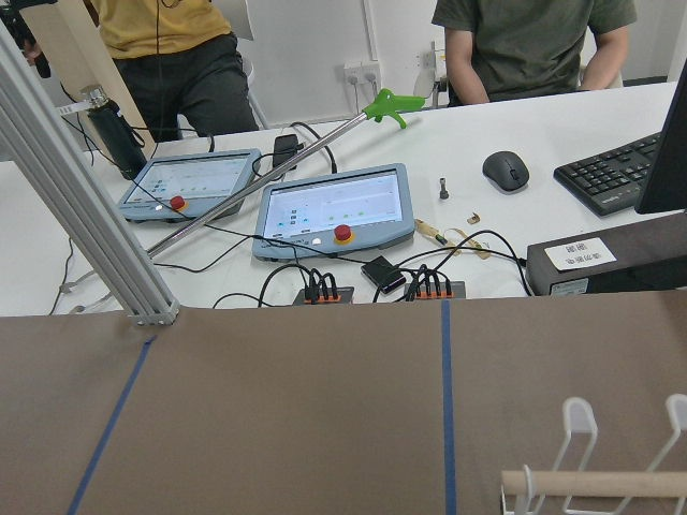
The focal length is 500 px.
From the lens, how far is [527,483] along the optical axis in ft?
0.970

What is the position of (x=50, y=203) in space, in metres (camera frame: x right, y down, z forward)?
(-0.327, -0.059, 0.552)

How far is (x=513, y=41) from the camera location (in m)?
1.389

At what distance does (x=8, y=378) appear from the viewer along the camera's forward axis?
68.2 cm

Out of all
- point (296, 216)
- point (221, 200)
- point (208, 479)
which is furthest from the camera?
point (221, 200)

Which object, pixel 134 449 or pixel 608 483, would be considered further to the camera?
pixel 134 449

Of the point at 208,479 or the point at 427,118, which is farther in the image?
the point at 427,118

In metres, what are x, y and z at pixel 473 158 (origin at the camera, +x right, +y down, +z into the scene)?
(0.265, -0.201, 1.019)

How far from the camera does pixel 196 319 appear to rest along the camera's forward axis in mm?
691

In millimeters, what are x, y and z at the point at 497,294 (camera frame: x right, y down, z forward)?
(232, 59, 755)

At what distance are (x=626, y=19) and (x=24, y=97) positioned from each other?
4.864 ft

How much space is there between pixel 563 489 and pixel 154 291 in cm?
52.8

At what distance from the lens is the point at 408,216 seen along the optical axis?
0.877 metres

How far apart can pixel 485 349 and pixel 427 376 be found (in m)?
0.075

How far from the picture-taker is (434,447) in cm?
50.2

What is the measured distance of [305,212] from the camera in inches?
37.29

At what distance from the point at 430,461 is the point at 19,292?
89.5cm

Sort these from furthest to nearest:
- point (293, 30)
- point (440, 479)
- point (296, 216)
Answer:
point (293, 30) > point (296, 216) > point (440, 479)

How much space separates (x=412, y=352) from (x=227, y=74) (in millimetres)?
1188

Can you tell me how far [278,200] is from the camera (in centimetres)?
99.6

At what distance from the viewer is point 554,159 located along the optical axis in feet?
3.171

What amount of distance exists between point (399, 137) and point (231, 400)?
0.743 m
